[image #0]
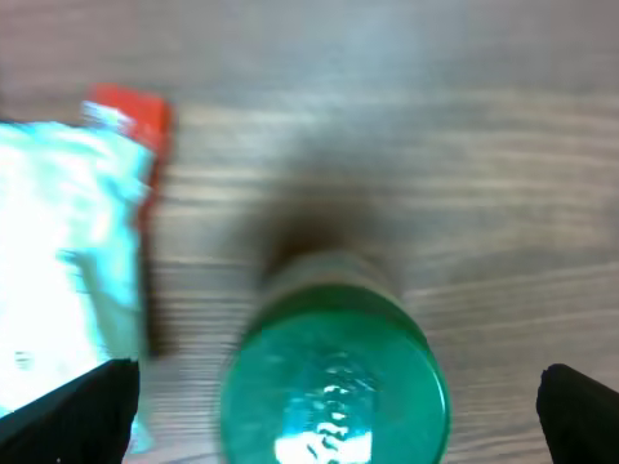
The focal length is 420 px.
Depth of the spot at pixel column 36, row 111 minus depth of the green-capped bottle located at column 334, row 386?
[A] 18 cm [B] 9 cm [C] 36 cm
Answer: B
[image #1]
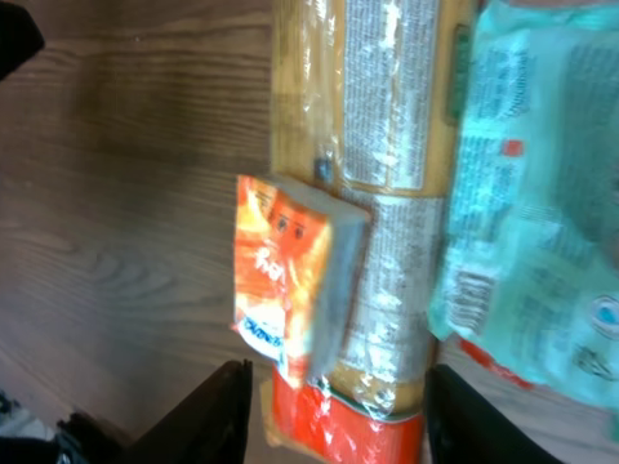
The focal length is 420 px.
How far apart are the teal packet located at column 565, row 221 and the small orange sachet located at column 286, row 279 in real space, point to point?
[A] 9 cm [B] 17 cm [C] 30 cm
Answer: A
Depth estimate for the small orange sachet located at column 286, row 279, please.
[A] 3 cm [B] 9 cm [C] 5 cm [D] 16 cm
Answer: D
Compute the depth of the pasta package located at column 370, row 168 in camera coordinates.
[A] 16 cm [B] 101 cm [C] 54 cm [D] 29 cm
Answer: A
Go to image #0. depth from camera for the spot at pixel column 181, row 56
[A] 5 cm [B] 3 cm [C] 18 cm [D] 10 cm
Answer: C
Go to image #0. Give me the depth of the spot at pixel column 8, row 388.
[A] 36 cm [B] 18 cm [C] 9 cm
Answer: B
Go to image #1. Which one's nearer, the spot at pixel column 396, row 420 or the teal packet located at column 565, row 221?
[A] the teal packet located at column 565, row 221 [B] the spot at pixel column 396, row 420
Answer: A
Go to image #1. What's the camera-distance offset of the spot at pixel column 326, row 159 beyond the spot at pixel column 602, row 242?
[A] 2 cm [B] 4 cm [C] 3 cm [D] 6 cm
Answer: D
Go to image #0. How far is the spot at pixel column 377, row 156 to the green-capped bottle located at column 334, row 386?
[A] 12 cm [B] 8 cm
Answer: A
